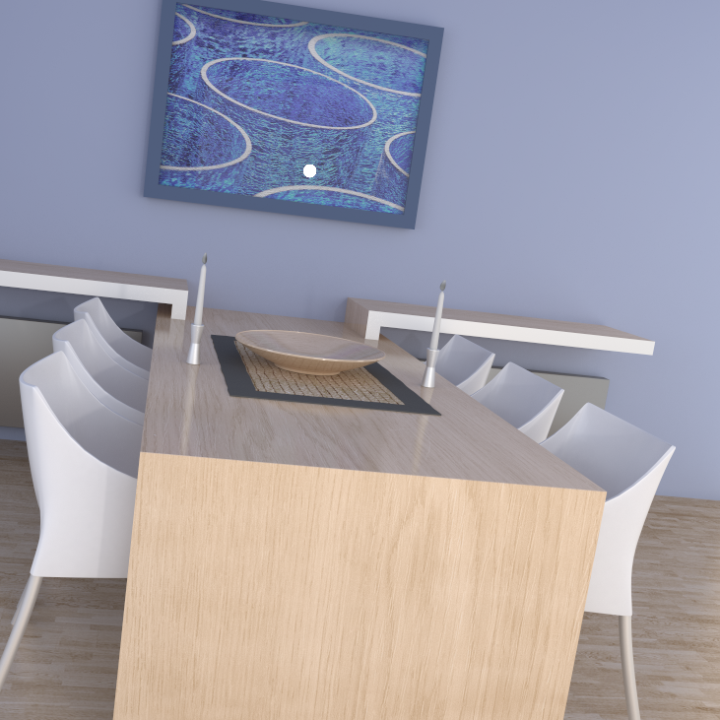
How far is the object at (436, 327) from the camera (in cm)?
279.7
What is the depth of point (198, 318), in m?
2.68
